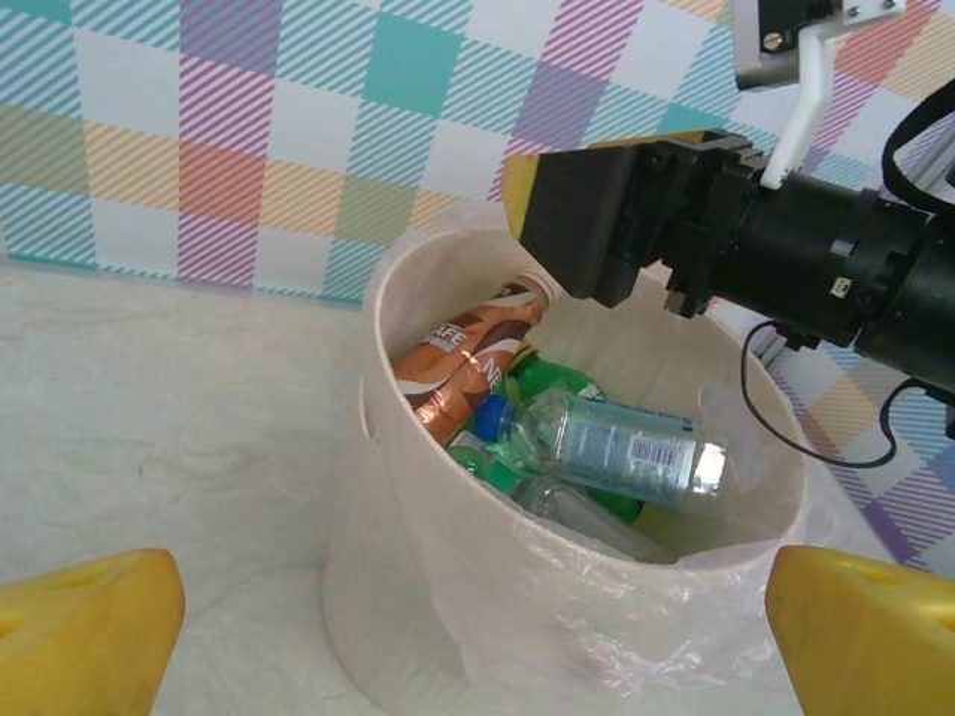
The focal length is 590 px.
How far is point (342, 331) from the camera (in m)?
0.73
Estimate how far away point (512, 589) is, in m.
0.24
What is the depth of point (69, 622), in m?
0.07
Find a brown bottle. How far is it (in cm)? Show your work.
Location: (458, 364)
Endpoints: (447, 321), (504, 371)
Apparent size = sqrt((504 - 447)**2 + (371 - 321)**2) = 76 px
Physical size ~ 5.0 cm
Distance = focal length * physical size / apparent size = 590 * 5.0 / 76 = 38.8 cm
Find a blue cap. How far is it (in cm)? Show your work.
Location: (496, 413)
Endpoints: (482, 439), (503, 397)
Apparent size = sqrt((503 - 482)**2 + (439 - 397)**2) = 47 px
Physical size ~ 3.1 cm
Distance = focal length * physical size / apparent size = 590 * 3.1 / 47 = 38.9 cm
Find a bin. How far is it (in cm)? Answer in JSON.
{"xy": [466, 610], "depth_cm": 25.3}
